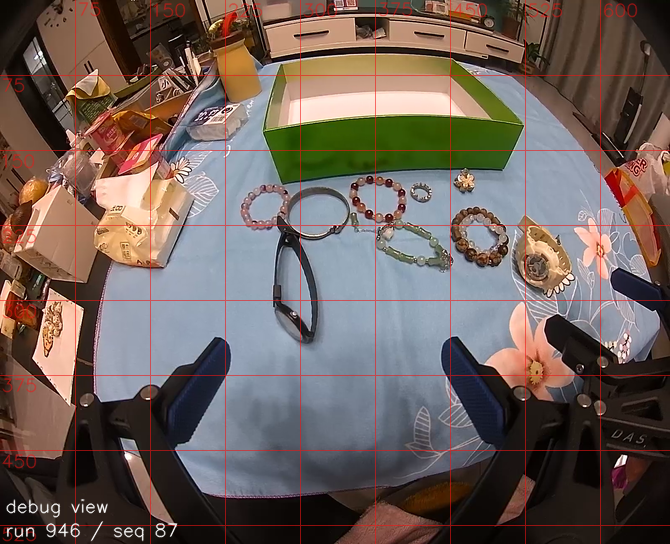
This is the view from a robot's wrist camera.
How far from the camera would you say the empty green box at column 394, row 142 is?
That's 22.5cm.

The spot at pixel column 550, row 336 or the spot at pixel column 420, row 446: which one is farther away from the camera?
That would be the spot at pixel column 420, row 446.

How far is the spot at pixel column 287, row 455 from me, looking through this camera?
15.2cm from the camera.

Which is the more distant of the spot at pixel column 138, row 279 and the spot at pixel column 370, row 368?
The spot at pixel column 138, row 279, it's more distant.

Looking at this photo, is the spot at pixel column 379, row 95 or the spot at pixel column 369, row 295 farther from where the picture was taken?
I think the spot at pixel column 379, row 95.

